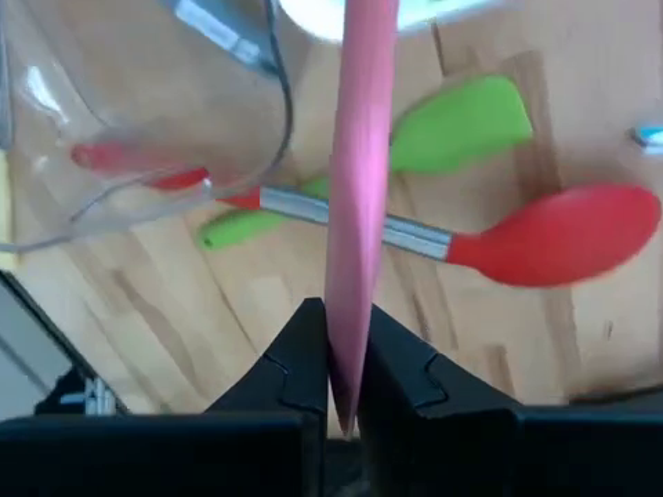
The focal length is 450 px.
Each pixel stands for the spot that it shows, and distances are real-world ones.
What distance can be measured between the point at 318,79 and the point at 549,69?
109 mm

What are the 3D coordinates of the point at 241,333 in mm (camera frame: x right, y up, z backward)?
(-71, -66, -349)

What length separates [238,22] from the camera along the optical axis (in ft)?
0.721

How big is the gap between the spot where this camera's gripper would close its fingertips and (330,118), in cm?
15.8

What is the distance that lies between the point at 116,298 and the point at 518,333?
300 mm

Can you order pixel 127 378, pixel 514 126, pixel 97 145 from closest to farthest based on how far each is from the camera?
pixel 514 126
pixel 97 145
pixel 127 378

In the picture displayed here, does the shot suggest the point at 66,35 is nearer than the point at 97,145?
Yes

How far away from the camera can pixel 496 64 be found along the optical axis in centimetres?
21.6

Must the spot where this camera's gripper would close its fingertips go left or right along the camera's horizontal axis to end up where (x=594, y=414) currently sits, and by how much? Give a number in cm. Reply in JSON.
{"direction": "right", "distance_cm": 1.8}

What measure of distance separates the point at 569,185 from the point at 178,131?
21.8 centimetres

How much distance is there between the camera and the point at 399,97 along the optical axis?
231 millimetres

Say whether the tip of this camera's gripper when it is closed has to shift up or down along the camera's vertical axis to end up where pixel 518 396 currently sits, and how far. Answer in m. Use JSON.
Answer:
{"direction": "down", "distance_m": 0.090}

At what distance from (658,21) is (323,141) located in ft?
0.512

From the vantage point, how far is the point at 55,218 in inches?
12.32

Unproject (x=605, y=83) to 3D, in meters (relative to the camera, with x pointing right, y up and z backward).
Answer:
(0.126, 0.076, -0.213)

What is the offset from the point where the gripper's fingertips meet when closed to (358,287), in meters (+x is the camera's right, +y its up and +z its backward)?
(0.001, 0.011, 0.031)

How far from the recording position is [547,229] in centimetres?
22.9

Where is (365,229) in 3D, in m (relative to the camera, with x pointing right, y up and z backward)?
(0.006, 0.003, -0.076)

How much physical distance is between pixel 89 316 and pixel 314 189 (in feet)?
0.794

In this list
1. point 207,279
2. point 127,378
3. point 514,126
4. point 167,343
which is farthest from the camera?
point 127,378

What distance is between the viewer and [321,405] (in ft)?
0.199

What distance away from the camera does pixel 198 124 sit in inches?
10.07

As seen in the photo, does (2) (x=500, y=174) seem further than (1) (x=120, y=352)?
No

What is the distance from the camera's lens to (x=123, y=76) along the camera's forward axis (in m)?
0.246

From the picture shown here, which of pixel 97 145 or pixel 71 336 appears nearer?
pixel 97 145

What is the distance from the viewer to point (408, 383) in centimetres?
6.7

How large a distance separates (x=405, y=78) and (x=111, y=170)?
0.192 meters
